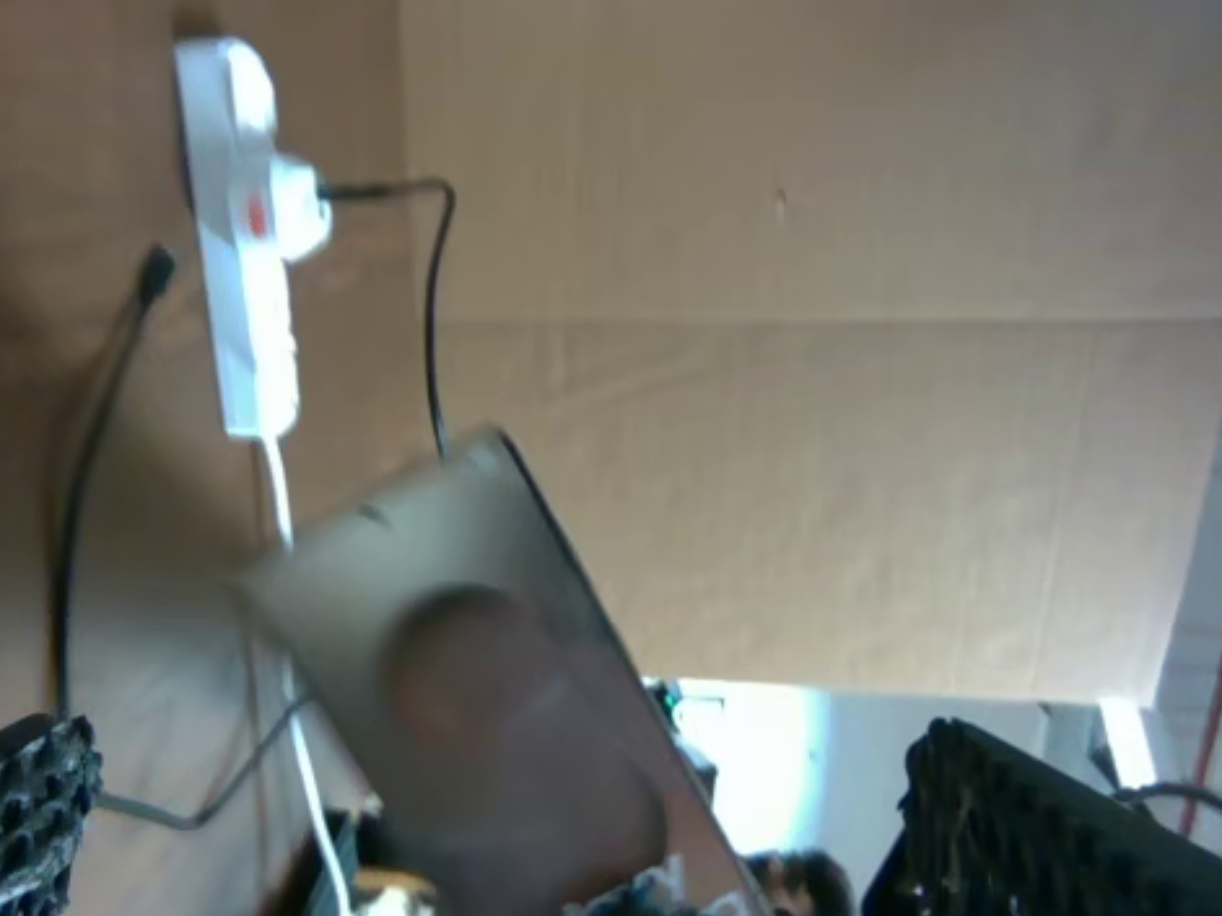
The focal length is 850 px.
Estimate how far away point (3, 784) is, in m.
0.079
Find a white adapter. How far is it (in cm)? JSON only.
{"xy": [258, 208], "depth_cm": 43.2}
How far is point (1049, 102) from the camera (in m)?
0.745
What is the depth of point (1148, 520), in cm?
84.5
